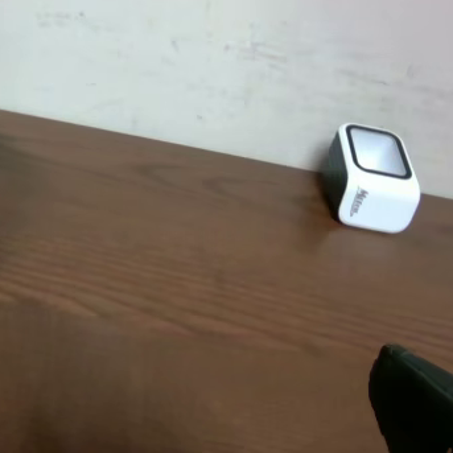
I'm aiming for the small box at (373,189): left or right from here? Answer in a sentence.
The side of the gripper that the small box at (373,189) is on is the right.
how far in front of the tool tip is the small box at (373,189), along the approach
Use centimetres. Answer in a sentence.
Only counting the approach direction, the small box at (373,189) is forward of the fingertip plane by 35.7 centimeters.
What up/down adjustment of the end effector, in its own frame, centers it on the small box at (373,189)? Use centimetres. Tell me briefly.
Move the gripper 10.5 centimeters down.
